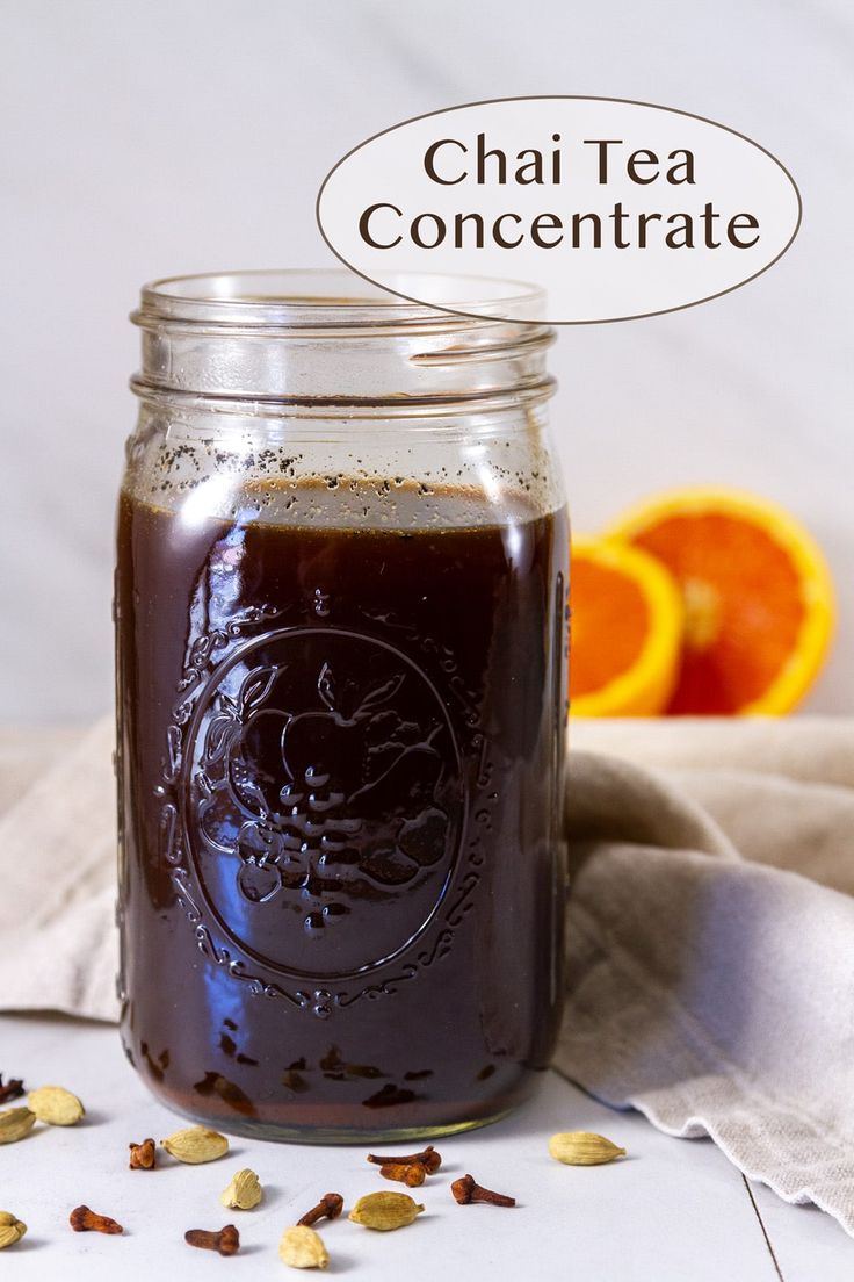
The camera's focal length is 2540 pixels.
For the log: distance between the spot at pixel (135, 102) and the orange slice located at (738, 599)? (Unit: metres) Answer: 0.233m
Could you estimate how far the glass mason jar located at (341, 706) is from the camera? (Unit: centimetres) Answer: 50.1cm
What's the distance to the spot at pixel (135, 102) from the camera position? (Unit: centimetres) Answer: 69.0cm
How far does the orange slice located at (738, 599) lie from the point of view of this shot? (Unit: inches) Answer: 30.3in
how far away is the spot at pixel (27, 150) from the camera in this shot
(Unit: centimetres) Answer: 69.9cm
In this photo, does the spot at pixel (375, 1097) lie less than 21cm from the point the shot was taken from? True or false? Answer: false
